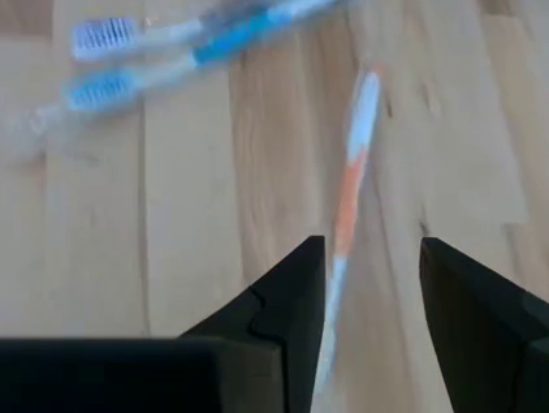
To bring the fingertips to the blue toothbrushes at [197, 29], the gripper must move 8.7 centimeters left, 5.2 centimeters up and 15.4 centimeters forward.
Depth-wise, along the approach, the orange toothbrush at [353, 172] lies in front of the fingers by 12.9 centimeters.
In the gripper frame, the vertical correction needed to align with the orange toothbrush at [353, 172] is 2.4 centimeters down.
